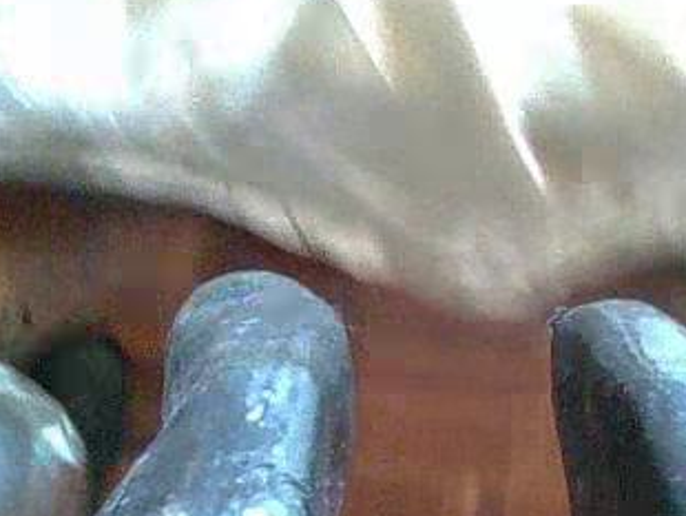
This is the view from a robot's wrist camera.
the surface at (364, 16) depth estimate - 0.256 m
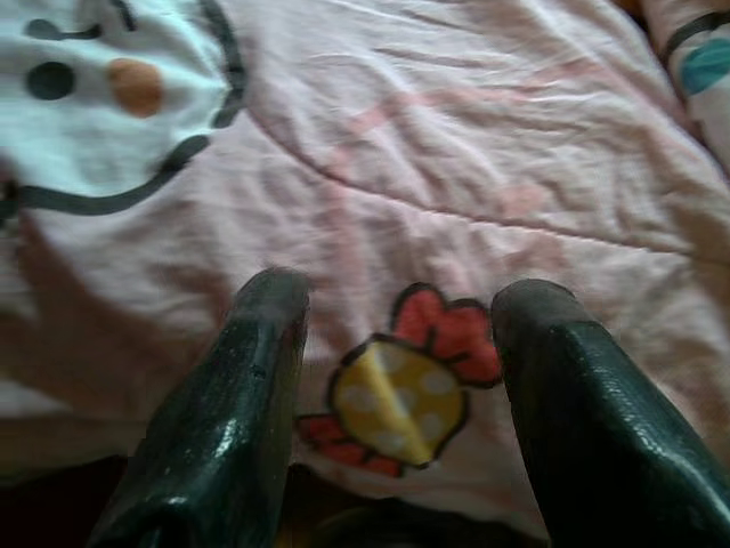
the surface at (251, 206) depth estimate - 0.207 m
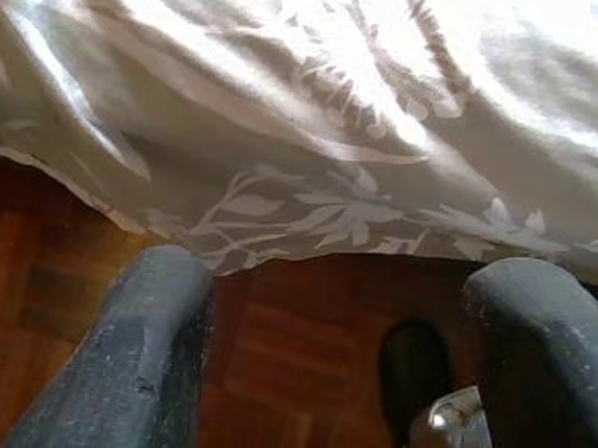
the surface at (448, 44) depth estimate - 0.245 m
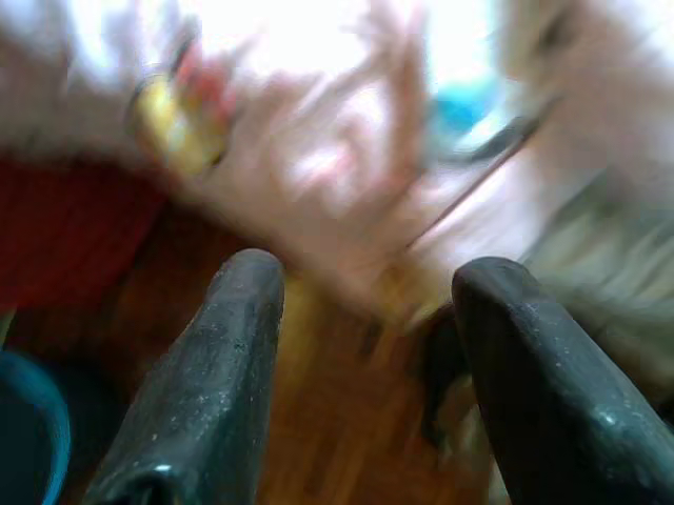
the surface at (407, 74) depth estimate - 0.236 m
